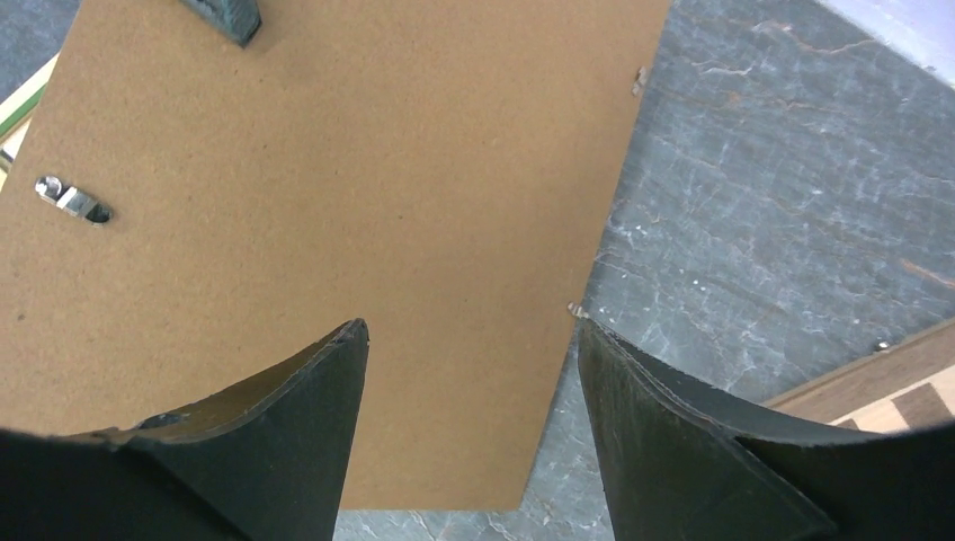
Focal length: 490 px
TCP to the small metal clip located at (74, 202) along tool axis (centimetres): 4.3
the small metal clip located at (74, 202) side relative to gripper (left/right): left
